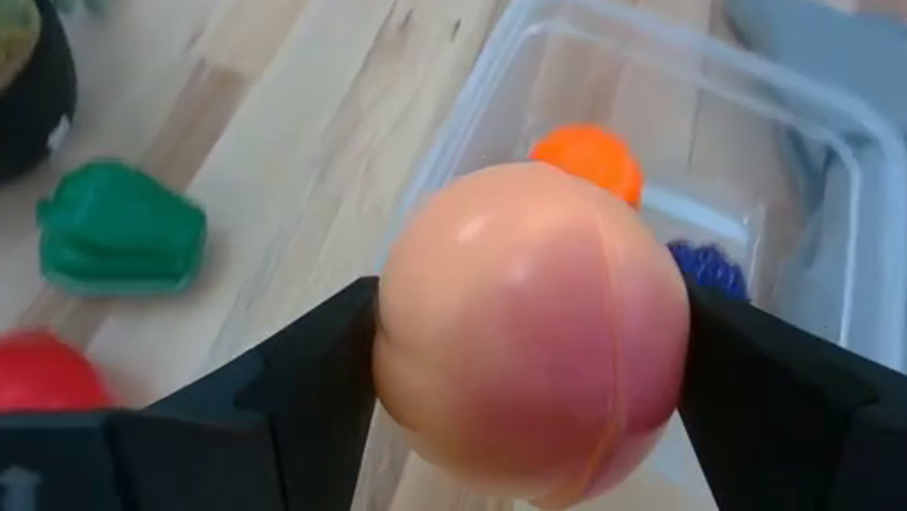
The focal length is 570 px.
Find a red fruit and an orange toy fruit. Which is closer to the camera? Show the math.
Red fruit: at (18, 370), depth ≈ 17.3 cm
Orange toy fruit: at (582, 148), depth ≈ 23.9 cm
Compare the depths: 17.3 < 23.9
Answer: red fruit
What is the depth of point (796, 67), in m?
0.293
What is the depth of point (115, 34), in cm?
28.5
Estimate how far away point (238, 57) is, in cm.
28.8
